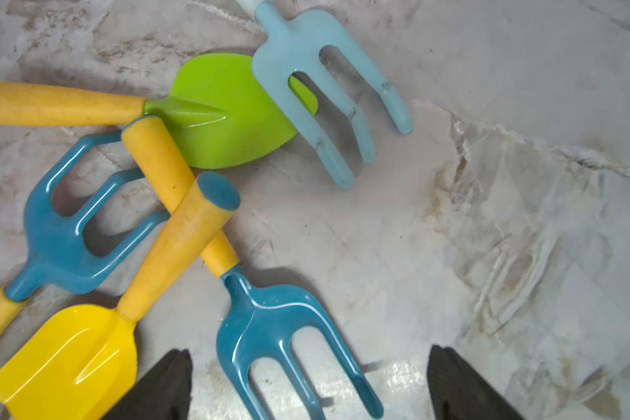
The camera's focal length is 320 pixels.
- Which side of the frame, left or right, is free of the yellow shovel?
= right
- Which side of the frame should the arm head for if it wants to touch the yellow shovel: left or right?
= left
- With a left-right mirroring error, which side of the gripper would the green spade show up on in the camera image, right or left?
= right
